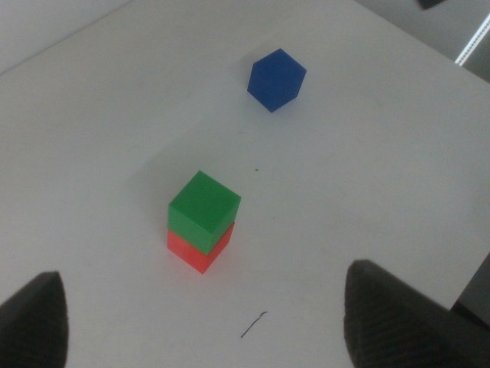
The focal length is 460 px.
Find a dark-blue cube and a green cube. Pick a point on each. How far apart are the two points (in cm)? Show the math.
Dark-blue cube: pixel (277, 73), depth ≈ 60.8 cm
Green cube: pixel (204, 205), depth ≈ 42.8 cm
Gap in the image plane ≈ 19.3 cm
Depth gap = 60.8 - 42.8 = 18.0 cm
Straight-line distance = √(gap in the image plane² + depth gap²) = √(19.3² + 18.0²) = 26.4 cm
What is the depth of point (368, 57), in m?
0.700
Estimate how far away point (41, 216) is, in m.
0.544
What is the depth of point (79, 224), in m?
0.540
